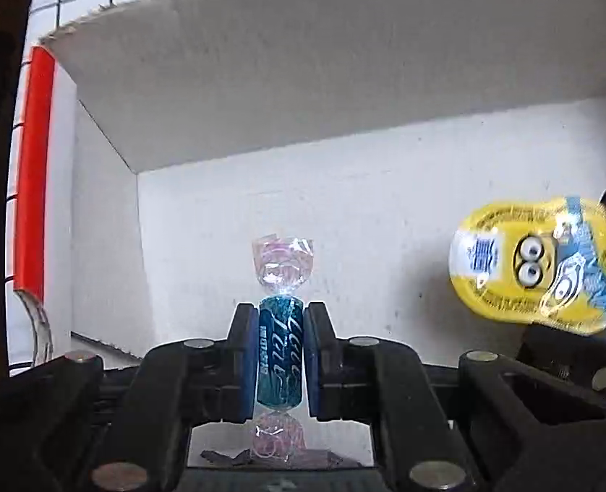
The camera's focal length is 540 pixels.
Point (58, 297) vs point (219, 157), which is nearer the lens? -> point (58, 297)
Camera distance of point (584, 157)? -> approximately 26 centimeters
how far apart point (197, 50) and point (37, 456) -> approximately 17 centimeters
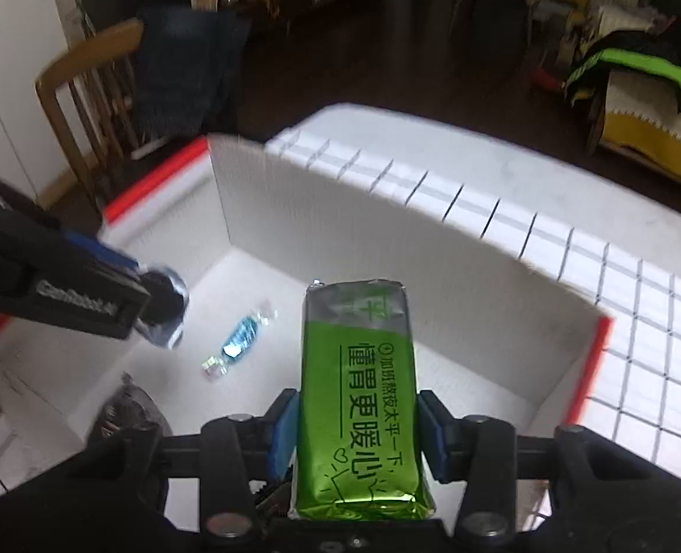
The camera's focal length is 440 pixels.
Point (103, 26) vs point (344, 260), which is nearer the lens? -> point (344, 260)
Camera distance of point (438, 283)? -> approximately 25 centimeters
how far apart point (424, 382) and point (344, 260) -> approximately 10 centimeters
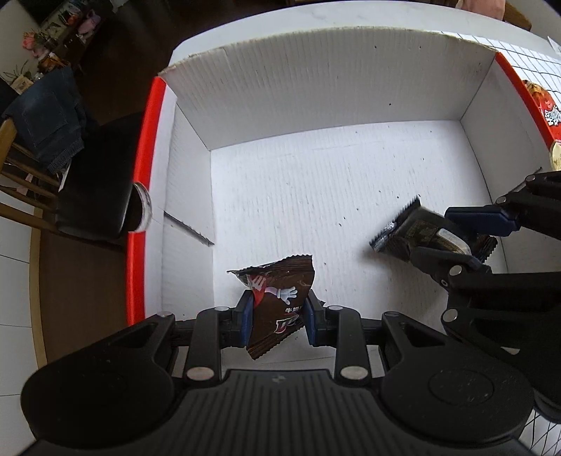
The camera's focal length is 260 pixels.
Point (188, 387) vs point (466, 203), which is nearer the lens? -> point (188, 387)
Camera distance of point (285, 242)? -> approximately 22 centimeters
how far apart point (428, 173) and point (188, 387) -> approximately 24 centimeters
